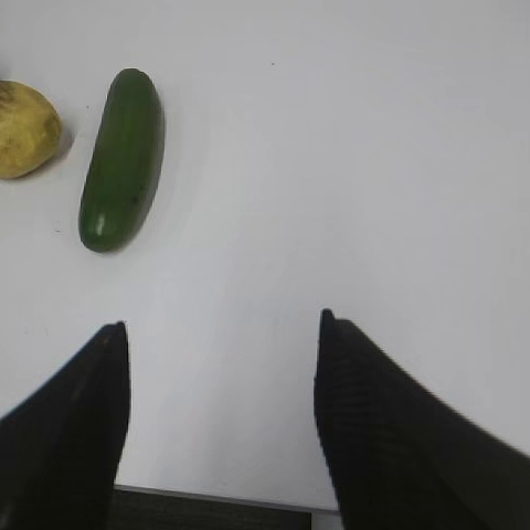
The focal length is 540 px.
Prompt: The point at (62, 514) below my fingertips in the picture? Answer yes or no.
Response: Yes.

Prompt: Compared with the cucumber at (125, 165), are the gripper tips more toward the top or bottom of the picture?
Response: The gripper tips are closer to the bottom edge than the cucumber at (125, 165).

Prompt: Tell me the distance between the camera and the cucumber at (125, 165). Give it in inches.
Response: Roughly 15.7in from the viewpoint.

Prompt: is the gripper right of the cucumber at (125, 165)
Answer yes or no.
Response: yes

